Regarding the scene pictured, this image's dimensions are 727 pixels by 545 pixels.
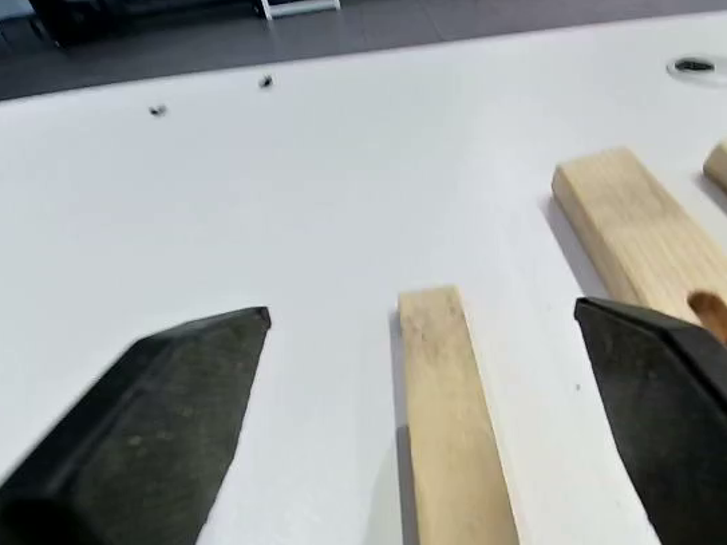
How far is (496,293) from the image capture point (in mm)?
175

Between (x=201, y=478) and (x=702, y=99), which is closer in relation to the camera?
(x=201, y=478)

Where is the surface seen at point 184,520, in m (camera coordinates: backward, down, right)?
(-0.061, 0.037, -0.027)

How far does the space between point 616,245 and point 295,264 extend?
0.149 m

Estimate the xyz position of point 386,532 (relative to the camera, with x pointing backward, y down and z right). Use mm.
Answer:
(-117, 78, 7)

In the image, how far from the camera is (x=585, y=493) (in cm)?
11.3

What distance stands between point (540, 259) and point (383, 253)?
0.076 m

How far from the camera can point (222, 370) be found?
79 millimetres

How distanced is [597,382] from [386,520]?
77 millimetres

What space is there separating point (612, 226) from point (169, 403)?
7.21 inches

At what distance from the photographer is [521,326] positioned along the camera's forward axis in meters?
0.160

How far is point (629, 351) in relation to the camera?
0.232 feet

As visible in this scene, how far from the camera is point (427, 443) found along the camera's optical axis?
0.389 ft

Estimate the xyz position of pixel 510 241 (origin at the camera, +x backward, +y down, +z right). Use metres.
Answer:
(-0.197, -0.015, 0.073)

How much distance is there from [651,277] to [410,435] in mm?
111

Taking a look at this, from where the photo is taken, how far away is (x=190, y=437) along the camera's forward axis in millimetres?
66

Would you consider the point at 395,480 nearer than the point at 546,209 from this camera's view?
Yes

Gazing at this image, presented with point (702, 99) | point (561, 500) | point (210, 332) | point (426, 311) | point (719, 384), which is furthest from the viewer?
point (702, 99)

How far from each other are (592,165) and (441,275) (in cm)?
9.9

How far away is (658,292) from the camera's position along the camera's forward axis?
0.472ft

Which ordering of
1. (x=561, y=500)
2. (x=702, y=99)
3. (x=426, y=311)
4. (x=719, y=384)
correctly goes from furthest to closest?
1. (x=702, y=99)
2. (x=426, y=311)
3. (x=561, y=500)
4. (x=719, y=384)

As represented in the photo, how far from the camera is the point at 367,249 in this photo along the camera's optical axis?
0.686ft
